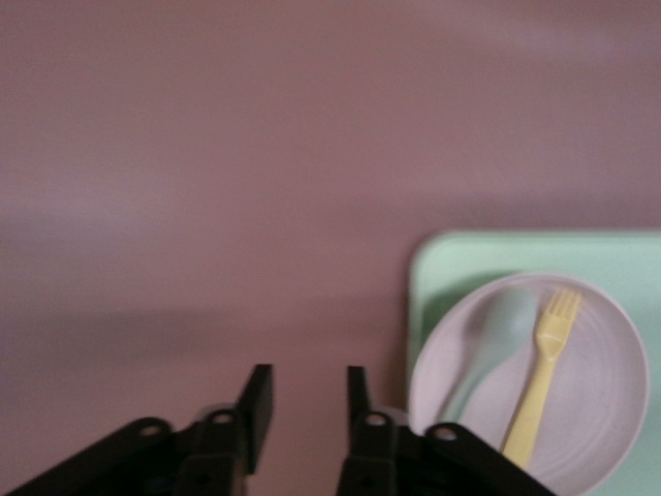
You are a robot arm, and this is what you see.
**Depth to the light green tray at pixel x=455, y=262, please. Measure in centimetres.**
32.6

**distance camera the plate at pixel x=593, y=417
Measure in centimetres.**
33.3

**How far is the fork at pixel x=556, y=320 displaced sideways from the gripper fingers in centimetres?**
19.2 to the right

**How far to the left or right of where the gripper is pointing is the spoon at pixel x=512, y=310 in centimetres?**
15.4 to the right

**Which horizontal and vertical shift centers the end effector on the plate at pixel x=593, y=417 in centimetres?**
22.8 to the right, 9.1 down

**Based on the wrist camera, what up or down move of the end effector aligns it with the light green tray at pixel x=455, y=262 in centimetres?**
3.9 up

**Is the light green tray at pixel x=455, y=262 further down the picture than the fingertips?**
no

